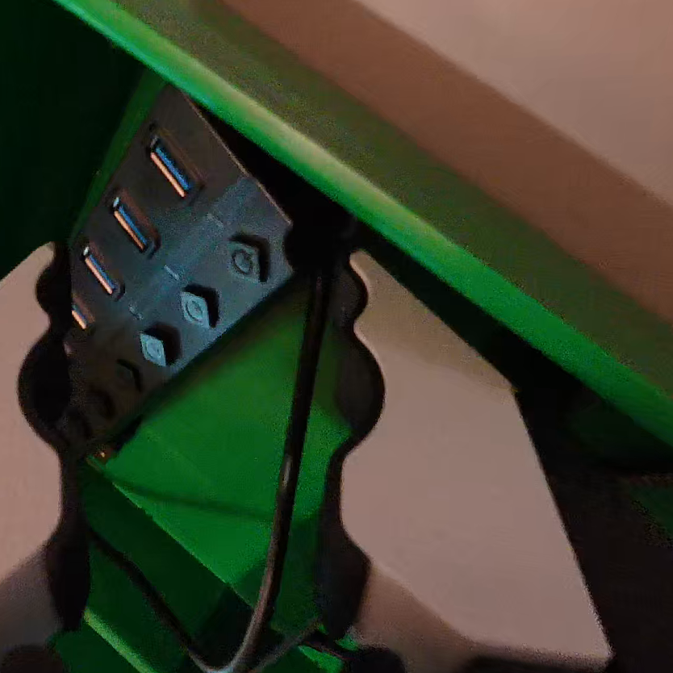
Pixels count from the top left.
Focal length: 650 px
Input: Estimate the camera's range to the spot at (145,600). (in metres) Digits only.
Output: 0.242
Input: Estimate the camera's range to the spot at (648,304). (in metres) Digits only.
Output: 0.187
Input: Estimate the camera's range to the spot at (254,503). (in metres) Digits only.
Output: 0.248
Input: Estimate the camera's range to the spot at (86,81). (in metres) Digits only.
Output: 0.172
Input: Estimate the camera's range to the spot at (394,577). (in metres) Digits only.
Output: 0.071
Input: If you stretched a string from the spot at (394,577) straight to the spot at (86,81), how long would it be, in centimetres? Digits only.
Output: 16.1
